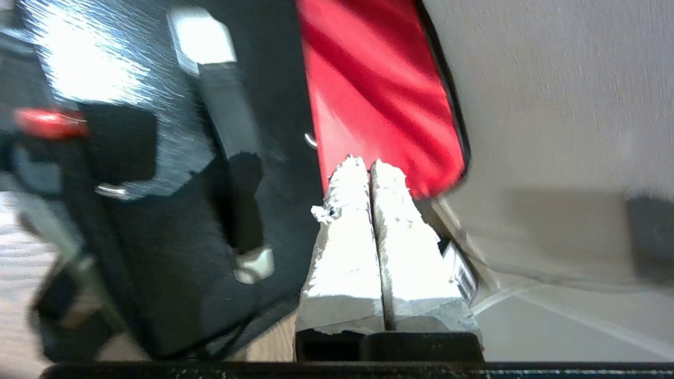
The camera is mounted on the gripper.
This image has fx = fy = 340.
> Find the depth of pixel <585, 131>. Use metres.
It's roughly 0.296 m from the lens.
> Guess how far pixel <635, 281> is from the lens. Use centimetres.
Around 42.2 cm.
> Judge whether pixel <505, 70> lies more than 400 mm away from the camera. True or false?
False
